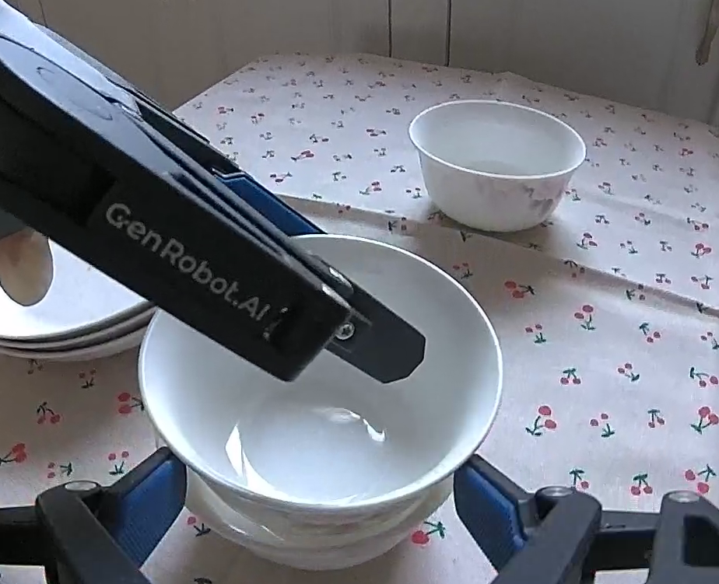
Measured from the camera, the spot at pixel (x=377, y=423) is 7.0 in away.
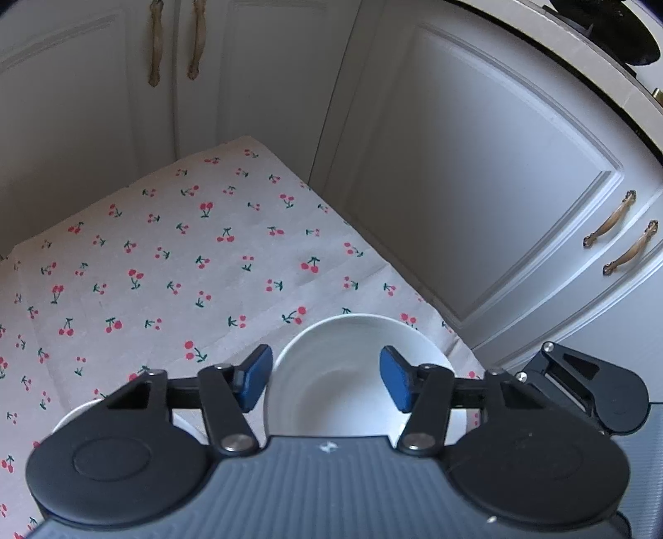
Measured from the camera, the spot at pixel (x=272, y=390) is 5.3 in away.
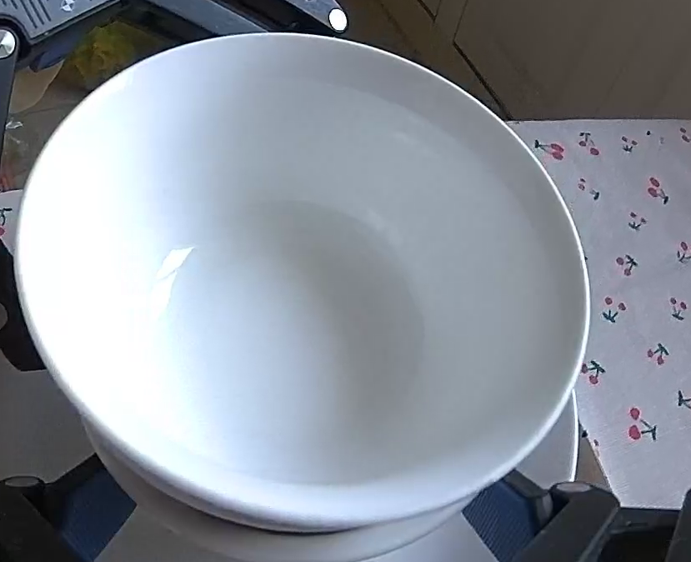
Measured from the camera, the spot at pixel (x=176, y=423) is 4.2 in away.
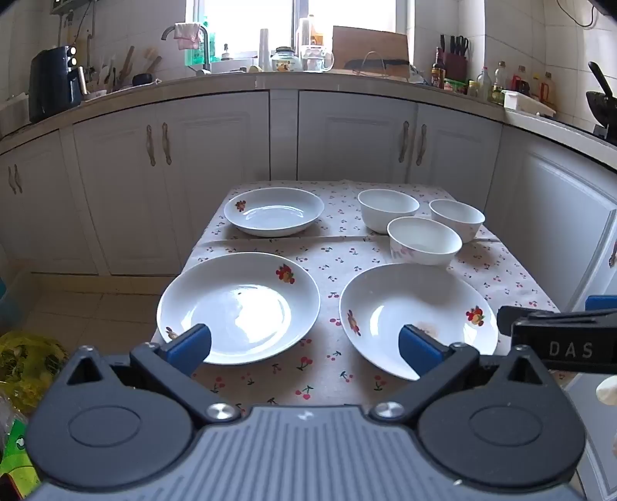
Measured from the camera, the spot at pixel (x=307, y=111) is 31.2 in away.
